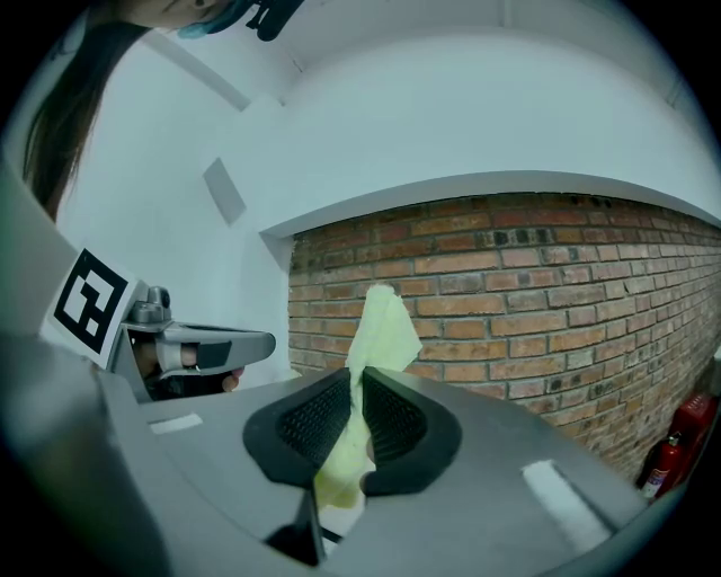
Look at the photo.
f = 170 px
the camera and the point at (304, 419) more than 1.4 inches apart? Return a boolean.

true

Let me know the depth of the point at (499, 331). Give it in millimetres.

About 353 millimetres from the camera.

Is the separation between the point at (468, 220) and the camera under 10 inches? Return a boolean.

false

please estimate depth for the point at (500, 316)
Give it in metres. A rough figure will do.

Looks like 0.36 metres.

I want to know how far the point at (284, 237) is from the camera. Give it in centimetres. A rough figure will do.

Looks like 63 centimetres.

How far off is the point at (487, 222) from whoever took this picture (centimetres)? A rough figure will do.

40 centimetres, roughly.

